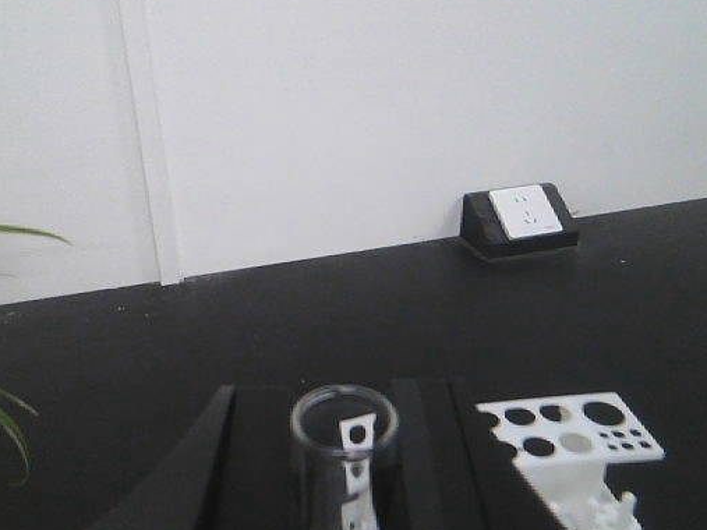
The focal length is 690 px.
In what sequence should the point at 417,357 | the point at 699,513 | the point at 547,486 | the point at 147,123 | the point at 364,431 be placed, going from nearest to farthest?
the point at 364,431 < the point at 547,486 < the point at 699,513 < the point at 417,357 < the point at 147,123

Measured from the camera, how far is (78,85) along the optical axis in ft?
2.554

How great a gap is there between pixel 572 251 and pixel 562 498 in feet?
1.800

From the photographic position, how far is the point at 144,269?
0.900 meters

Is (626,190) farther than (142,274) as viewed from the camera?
Yes

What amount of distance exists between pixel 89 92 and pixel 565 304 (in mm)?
621

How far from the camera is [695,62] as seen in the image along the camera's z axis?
3.447 feet

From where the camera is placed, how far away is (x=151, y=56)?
0.792m

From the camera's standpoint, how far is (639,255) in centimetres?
98.1

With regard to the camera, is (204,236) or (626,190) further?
(626,190)

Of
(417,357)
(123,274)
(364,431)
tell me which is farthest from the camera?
(123,274)

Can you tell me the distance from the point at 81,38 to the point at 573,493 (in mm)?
670

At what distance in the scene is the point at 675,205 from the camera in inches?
45.40

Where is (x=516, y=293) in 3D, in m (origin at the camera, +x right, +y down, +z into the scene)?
(0.209, 0.037, 0.884)

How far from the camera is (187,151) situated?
33.54 inches

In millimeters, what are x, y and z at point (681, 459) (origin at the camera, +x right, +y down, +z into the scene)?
(288, 171, 617)

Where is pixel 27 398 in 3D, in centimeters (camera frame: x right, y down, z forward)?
(-32.9, 13.4, 69.2)

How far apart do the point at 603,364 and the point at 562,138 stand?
0.414 meters

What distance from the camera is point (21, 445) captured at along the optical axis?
1.623 ft

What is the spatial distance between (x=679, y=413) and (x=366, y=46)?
1.810ft

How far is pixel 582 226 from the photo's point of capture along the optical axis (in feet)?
3.524

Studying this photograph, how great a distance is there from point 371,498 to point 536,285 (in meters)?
0.842
